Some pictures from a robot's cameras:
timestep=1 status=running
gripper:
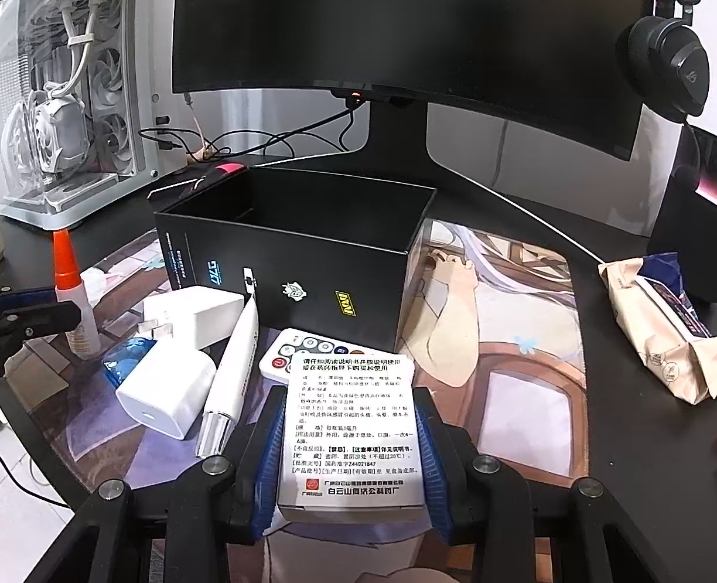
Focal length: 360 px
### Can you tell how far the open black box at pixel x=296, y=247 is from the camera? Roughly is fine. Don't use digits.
nineteen centimetres

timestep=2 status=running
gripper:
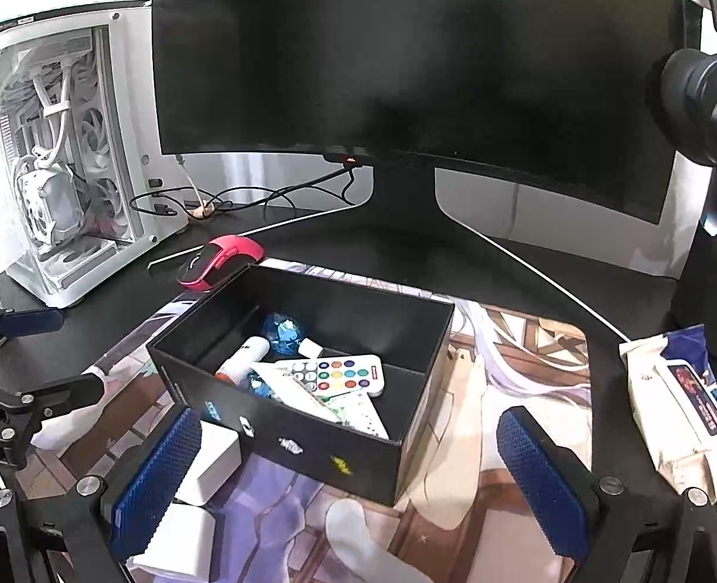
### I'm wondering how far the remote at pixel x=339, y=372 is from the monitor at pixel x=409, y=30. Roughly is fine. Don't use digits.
thirty centimetres

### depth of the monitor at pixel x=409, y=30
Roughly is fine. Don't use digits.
twenty-six centimetres

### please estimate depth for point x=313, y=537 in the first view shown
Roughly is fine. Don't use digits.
twelve centimetres

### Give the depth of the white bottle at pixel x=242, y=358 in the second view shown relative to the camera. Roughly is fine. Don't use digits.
twenty-seven centimetres

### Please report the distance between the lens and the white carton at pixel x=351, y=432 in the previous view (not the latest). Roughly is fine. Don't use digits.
ten centimetres

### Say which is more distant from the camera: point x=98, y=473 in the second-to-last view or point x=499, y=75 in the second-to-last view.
point x=499, y=75 in the second-to-last view

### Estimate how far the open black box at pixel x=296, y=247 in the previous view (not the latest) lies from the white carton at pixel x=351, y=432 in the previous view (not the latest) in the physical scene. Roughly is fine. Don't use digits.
twelve centimetres

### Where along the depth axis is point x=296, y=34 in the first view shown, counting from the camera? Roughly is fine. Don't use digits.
thirty-four centimetres

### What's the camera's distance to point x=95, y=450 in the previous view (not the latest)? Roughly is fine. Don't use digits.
fourteen centimetres

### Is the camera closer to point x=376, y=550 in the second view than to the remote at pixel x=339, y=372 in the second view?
yes

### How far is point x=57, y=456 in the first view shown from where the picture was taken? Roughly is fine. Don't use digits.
thirteen centimetres

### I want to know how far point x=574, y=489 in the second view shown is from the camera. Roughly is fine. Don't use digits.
six centimetres

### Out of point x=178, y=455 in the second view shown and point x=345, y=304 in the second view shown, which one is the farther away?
point x=345, y=304 in the second view shown

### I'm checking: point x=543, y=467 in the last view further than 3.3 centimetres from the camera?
yes

